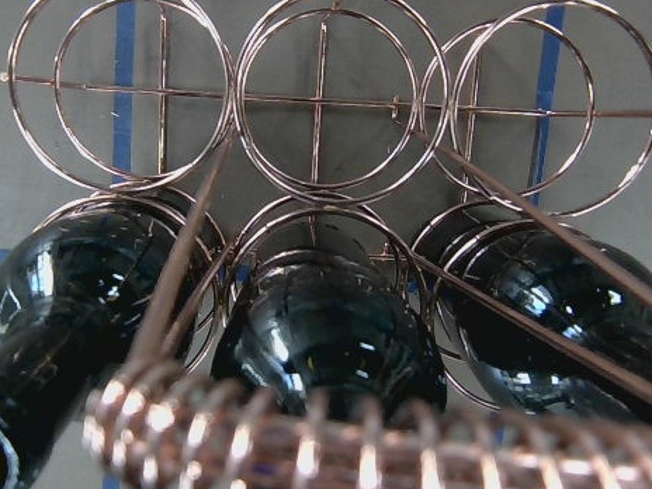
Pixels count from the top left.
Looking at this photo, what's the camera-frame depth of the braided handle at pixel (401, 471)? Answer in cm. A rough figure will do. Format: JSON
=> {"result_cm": 7}
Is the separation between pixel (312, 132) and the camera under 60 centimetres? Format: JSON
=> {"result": true}
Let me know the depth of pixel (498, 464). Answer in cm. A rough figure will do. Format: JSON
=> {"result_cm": 7}
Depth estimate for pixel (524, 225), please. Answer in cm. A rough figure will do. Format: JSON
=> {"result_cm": 27}
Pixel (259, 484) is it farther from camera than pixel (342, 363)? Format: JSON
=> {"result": false}
